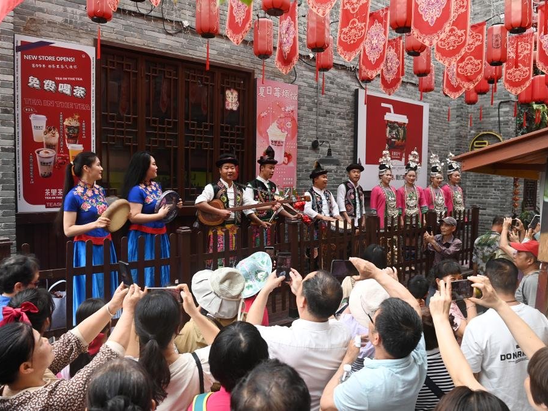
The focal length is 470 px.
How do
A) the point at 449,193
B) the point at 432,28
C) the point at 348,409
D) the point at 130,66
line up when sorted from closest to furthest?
the point at 348,409 < the point at 432,28 < the point at 130,66 < the point at 449,193

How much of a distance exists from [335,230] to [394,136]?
5.72m

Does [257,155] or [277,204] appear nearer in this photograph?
[277,204]

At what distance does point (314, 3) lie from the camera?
4712 millimetres

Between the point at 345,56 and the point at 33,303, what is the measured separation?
470cm

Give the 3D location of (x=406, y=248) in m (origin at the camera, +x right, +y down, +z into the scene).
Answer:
(1.74, 0.56, 6.07)

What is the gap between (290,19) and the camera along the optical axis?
6324mm

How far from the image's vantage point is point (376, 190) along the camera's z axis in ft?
27.8

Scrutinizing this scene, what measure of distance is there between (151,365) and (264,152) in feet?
20.1

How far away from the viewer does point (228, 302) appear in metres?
2.55

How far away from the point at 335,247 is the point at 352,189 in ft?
9.30

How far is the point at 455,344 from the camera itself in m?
1.86

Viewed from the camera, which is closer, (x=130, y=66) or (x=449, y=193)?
(x=130, y=66)

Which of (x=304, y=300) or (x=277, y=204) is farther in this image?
(x=277, y=204)

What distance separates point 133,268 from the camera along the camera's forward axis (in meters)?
3.62

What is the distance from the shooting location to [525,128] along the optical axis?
38.1 ft

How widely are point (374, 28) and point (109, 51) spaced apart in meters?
3.57

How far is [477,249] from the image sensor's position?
5714 millimetres

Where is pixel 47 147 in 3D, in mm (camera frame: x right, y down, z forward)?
(-2677, -688, 5612)

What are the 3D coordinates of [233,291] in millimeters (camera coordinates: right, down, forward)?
(-215, 460, 2527)

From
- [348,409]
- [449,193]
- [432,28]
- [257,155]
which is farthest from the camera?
[449,193]

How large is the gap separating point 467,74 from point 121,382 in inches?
294

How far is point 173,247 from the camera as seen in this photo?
3806 mm
